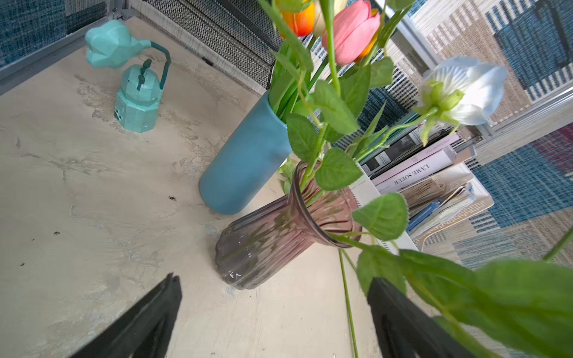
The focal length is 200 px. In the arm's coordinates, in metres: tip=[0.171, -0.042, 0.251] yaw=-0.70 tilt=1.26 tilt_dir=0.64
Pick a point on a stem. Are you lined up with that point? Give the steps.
Stem: pixel (349, 310)
Spot straight below the gripper: (163, 331)
Offset right in the image ~ 0.347 m
Offset up in the image ~ 0.049 m
Image right, in the arm's axes = (cos(yaw), sin(yaw)) = (cos(-0.70), sin(-0.70)) = (0.765, -0.644)
Image up, in the arm's axes = (-sin(yaw), cos(yaw)) = (0.644, 0.765)
Move = offset right * image right + offset up * image up = 0.347 * (0.765, -0.644) + 0.049 * (0.644, 0.765) = (0.297, -0.186) m
Goal = tip + move = (0.171, -0.042) + (0.297, -0.186) = (0.468, -0.228) m
Distance to move = sqrt(0.297**2 + (-0.186)**2) = 0.350 m
Lined up (within 0.02 m)? 0.350 >= 0.02, so no
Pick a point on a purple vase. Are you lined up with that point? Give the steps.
Purple vase: pixel (269, 236)
Spot straight below the gripper: (163, 331)
Offset right in the image ~ 0.060 m
Offset up in the image ~ 0.078 m
Image right, in the arm's axes = (cos(yaw), sin(yaw)) = (cos(-0.70), sin(-0.70)) = (0.765, -0.644)
Image up, in the arm's axes = (-sin(yaw), cos(yaw)) = (0.644, 0.765)
Move = offset right * image right + offset up * image up = 0.060 * (0.765, -0.644) + 0.078 * (0.644, 0.765) = (0.096, 0.021) m
Goal = tip + move = (0.171, -0.042) + (0.096, 0.021) = (0.267, -0.021) m
Distance to move = sqrt(0.096**2 + 0.021**2) = 0.098 m
Lined up (within 0.02 m)? 0.098 >= 0.02, so no
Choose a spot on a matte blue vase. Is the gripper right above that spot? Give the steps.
Matte blue vase: pixel (255, 151)
Spot straight below the gripper: (163, 331)
Offset right in the image ~ 0.019 m
Offset up in the image ~ 0.167 m
Image right, in the arm's axes = (cos(yaw), sin(yaw)) = (cos(-0.70), sin(-0.70)) = (0.765, -0.644)
Image up, in the arm's axes = (-sin(yaw), cos(yaw)) = (0.644, 0.765)
Move = offset right * image right + offset up * image up = 0.019 * (0.765, -0.644) + 0.167 * (0.644, 0.765) = (0.122, 0.116) m
Goal = tip + move = (0.171, -0.042) + (0.122, 0.116) = (0.293, 0.074) m
Distance to move = sqrt(0.122**2 + 0.116**2) = 0.168 m
Lined up (within 0.02 m)? 0.168 >= 0.02, so no
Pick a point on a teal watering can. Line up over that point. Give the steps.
Teal watering can: pixel (112, 44)
Spot straight below the gripper: (163, 331)
Offset right in the image ~ -0.149 m
Offset up in the image ~ 0.186 m
Image right, in the arm's axes = (cos(yaw), sin(yaw)) = (cos(-0.70), sin(-0.70)) = (0.765, -0.644)
Image up, in the arm's axes = (-sin(yaw), cos(yaw)) = (0.644, 0.765)
Move = offset right * image right + offset up * image up = -0.149 * (0.765, -0.644) + 0.186 * (0.644, 0.765) = (0.006, 0.238) m
Goal = tip + move = (0.171, -0.042) + (0.006, 0.238) = (0.177, 0.196) m
Distance to move = sqrt(0.006**2 + 0.238**2) = 0.238 m
Lined up before moving (within 0.02 m)? 0.238 >= 0.02, so no
